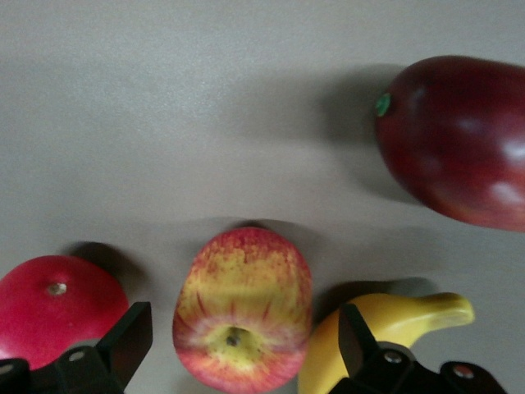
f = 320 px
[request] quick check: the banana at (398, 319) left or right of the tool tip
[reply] Right for the banana at (398, 319).
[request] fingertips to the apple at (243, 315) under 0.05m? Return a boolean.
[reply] true
